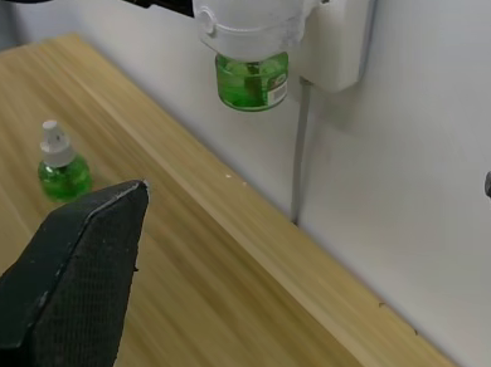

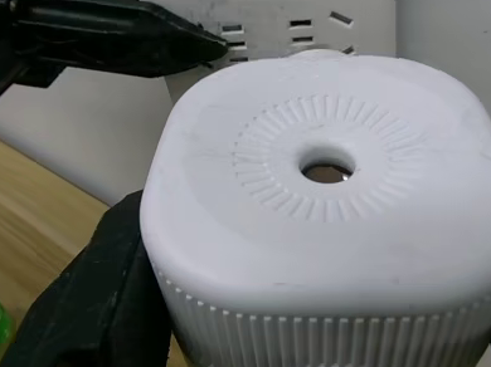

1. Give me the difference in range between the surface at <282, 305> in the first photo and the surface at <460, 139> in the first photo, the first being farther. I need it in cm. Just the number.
10.1
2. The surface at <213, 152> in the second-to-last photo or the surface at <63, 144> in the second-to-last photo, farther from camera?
surface at <213, 152> in the second-to-last photo
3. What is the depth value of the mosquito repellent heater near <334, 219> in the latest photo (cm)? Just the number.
6.8
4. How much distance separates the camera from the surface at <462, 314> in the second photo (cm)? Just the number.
6.2
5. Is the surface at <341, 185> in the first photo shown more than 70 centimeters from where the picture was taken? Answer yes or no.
no
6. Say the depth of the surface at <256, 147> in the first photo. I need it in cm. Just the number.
48.6
